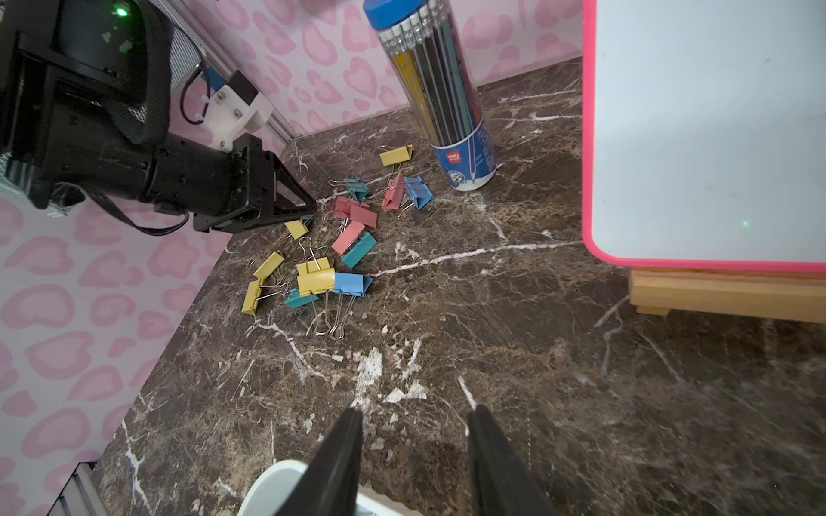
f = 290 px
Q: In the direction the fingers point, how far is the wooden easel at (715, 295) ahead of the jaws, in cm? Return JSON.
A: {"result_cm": 7.8}
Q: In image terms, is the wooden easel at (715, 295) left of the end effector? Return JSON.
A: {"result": false}
